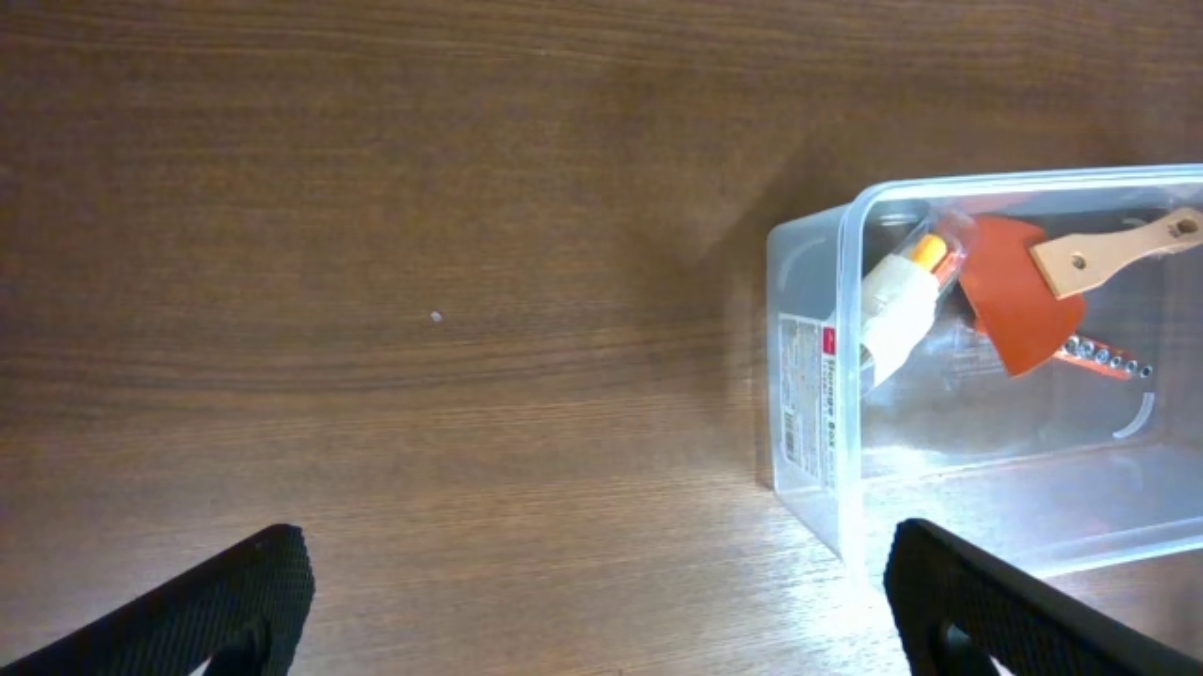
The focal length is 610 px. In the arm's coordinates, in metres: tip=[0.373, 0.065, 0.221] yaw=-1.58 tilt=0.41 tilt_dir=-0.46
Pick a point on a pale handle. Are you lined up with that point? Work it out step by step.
Pale handle: pixel (1079, 260)
Where the gripper would land: (519, 364)
Offset right in the picture ~ 0.328 m
Offset up in the picture ~ 0.061 m
Picture right, in the arm's axes = (cos(yaw), sin(yaw)) = (cos(-1.58), sin(-1.58)) = (-0.009, -1.000)
Picture up, in the arm's axes = (-sin(yaw), cos(yaw)) = (1.000, -0.009)
Move = offset right * picture right + offset up * picture up = 0.328 * (-0.009, -1.000) + 0.061 * (1.000, -0.009) = (0.058, -0.329) m
Target = tip + move = (0.373, 0.065) + (0.058, -0.329) = (0.431, -0.264) m
Distance to move = sqrt(0.058**2 + (-0.329)**2) = 0.334 m
Lined up (within 0.02 m)? 0.334 >= 0.02, so no
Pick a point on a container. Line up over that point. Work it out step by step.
Container: pixel (1046, 460)
Where the gripper would land: (519, 364)
Offset right in the picture ~ 0.348 m
Offset up in the picture ~ -0.070 m
Picture right, in the arm's axes = (cos(yaw), sin(yaw)) = (cos(-1.58), sin(-1.58)) = (-0.009, -1.000)
Picture up, in the arm's axes = (-sin(yaw), cos(yaw)) = (1.000, -0.009)
Move = offset right * picture right + offset up * picture up = 0.348 * (-0.009, -1.000) + (-0.070) * (1.000, -0.009) = (-0.073, -0.347) m
Target = tip + move = (0.373, 0.065) + (-0.073, -0.347) = (0.300, -0.282) m
Distance to move = sqrt((-0.073)**2 + (-0.347)**2) = 0.355 m
Lined up before moving (within 0.02 m)? 0.355 >= 0.02, so no
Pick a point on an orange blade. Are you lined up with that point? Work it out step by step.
Orange blade: pixel (1029, 320)
Where the gripper would land: (519, 364)
Offset right in the picture ~ 0.286 m
Offset up in the picture ~ 0.026 m
Picture right, in the arm's axes = (cos(yaw), sin(yaw)) = (cos(-1.58), sin(-1.58)) = (-0.009, -1.000)
Picture up, in the arm's axes = (-sin(yaw), cos(yaw)) = (1.000, -0.009)
Move = offset right * picture right + offset up * picture up = 0.286 * (-0.009, -1.000) + 0.026 * (1.000, -0.009) = (0.023, -0.286) m
Target = tip + move = (0.373, 0.065) + (0.023, -0.286) = (0.396, -0.221) m
Distance to move = sqrt(0.023**2 + (-0.286)**2) = 0.287 m
Lined up (within 0.02 m)? 0.287 >= 0.02, so no
